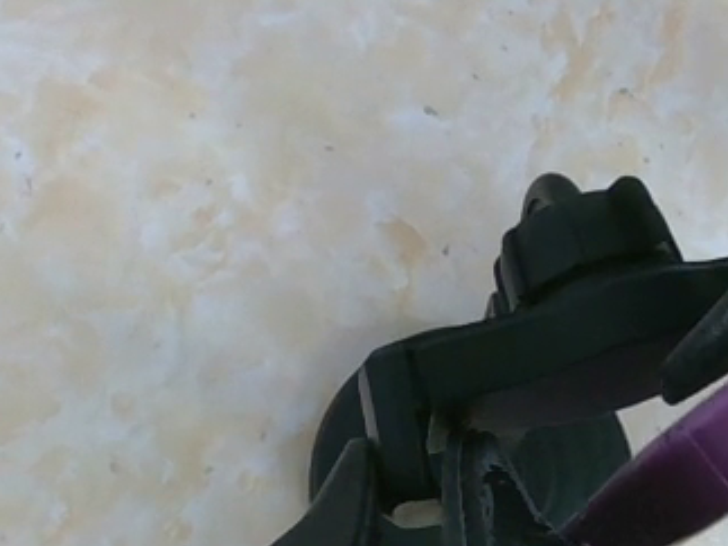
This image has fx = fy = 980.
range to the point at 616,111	405 millimeters
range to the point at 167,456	342 millimeters
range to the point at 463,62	407 millimeters
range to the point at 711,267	139 millimeters
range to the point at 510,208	385 millimeters
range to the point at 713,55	419 millimeters
